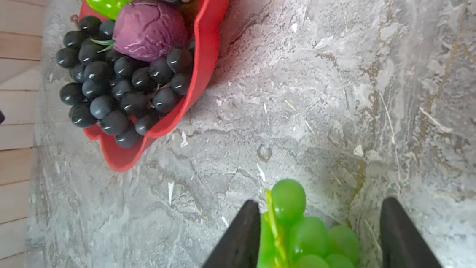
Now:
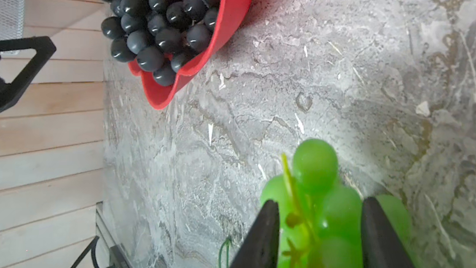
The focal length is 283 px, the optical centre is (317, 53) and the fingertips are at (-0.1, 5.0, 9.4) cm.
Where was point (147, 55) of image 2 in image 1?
[111, 119]
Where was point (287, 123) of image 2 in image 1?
[249, 173]
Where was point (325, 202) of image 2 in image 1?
[297, 231]
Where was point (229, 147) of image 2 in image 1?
[192, 204]
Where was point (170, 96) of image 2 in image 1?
[137, 158]
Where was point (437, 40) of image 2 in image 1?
[365, 98]
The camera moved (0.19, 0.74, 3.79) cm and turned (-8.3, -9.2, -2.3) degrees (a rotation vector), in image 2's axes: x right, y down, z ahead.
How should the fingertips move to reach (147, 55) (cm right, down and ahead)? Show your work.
Same point in image 1: (111, 119)
Lens distortion: small
Corrected for the turn = (111, 119) rotated by (8.3, 9.2, 2.3) degrees = (176, 66)
Shift in x = 176 - 147 = 29 px
Pixels from centre = 176 - 317 = -141 px
Depth = (focal length * move right - pixels from centre * move ahead) / shift = (283 * 0.19 - (-141) * 3.79) / 29 = (53.77 - (-534.39)) / 29 = 588.16 / 29 = 20.3 cm
Right of the camera = (x - centre x) * depth / focal length = (147 - 317) * 20.3 / 283 = -12.2 cm
Down from the camera = (y - centre y) * depth / focal length = (55 - 53) * 20.3 / 283 = 0.1 cm
From the fingertips = (right, down, depth) - fingertips = (-12.2, 0.1, 20.3) - (-0.1, 5.0, 9.4) = (-12.1, -4.9, 10.9) cm
Would closing now pinch that exact spot? no
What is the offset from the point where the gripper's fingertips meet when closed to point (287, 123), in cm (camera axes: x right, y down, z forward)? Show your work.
Same point in image 1: (249, 173)
Lens distortion: small
Corrected for the turn = (249, 173) rotated by (8.3, 9.2, 2.3) degrees = (294, 123)
Shift in x = 294 - 287 = 7 px, too small to triangulate
Depth by eye: about 18.4 cm
Right of the camera: about -2.0 cm
Down from the camera: about 4.2 cm
From the fingertips = (right, down, depth) - fingertips = (-2.0, 4.2, 18.4) - (-0.1, 5.0, 9.4) = (-1.9, -0.8, 9.0) cm
Would closing now pinch that exact spot? no
